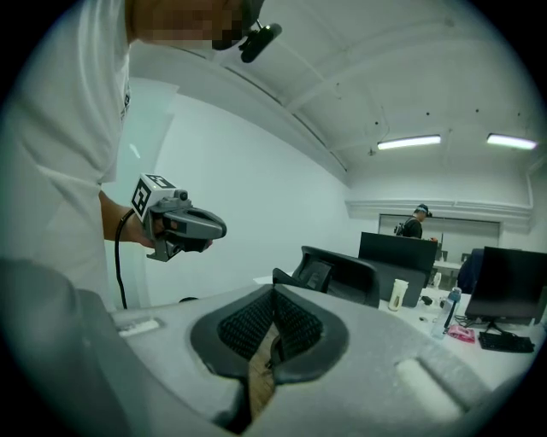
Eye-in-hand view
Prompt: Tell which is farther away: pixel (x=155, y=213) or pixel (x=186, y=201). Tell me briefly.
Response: Pixel (x=186, y=201), it's more distant.

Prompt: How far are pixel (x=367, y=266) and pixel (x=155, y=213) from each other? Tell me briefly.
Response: Somewhere around 0.535 metres.

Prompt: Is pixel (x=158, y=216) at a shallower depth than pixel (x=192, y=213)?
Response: Yes.

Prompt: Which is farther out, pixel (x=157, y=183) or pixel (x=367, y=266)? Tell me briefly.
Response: I'd go with pixel (x=367, y=266).

